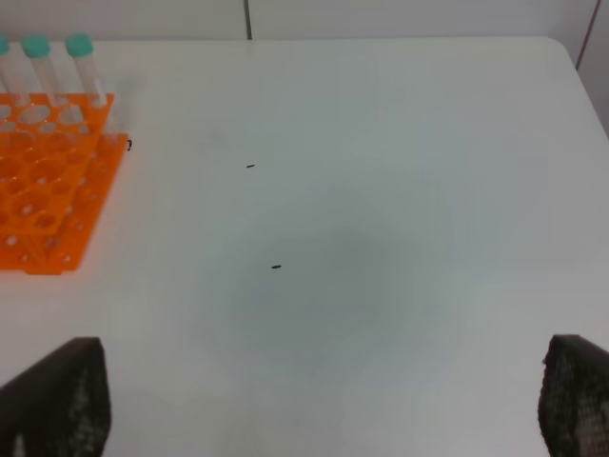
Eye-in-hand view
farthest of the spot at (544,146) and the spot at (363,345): The spot at (544,146).
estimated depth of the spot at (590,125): 569 millimeters.
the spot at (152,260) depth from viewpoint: 476 millimeters.
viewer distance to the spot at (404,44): 679 millimeters.
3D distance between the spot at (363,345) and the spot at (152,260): 188 millimeters.
